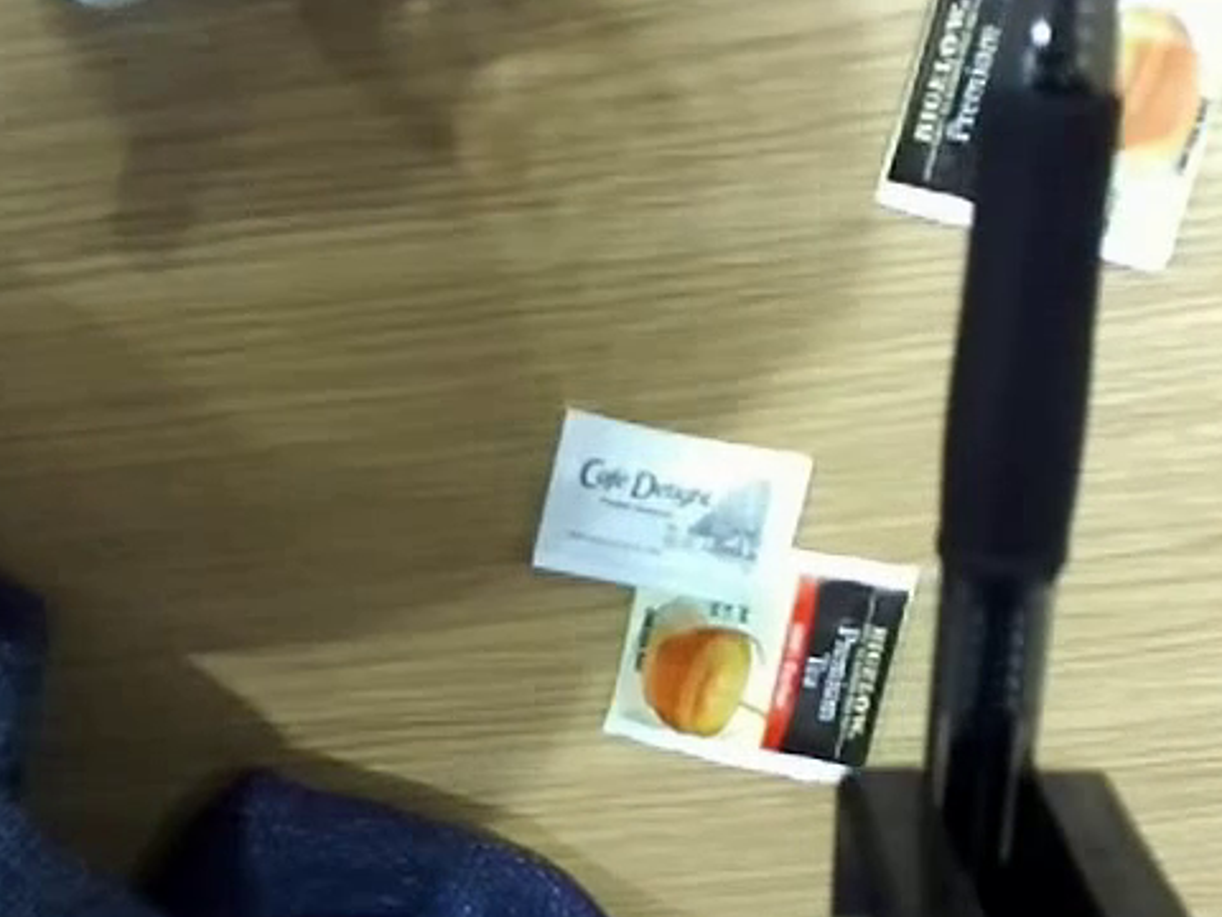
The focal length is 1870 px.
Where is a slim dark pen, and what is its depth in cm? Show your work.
Location: (1017, 401)
Edges: (954, 359), (1088, 374)
Apparent size = √((1088 − 954)² + (374 − 359)²) = 135 px
Real size ≈ 1.0 cm
Depth = focal length × real size ÷ apparent size = 1870 × 1.0 ÷ 135 = 13.9 cm
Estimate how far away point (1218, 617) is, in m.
0.433
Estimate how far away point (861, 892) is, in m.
0.151
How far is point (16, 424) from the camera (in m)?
0.431
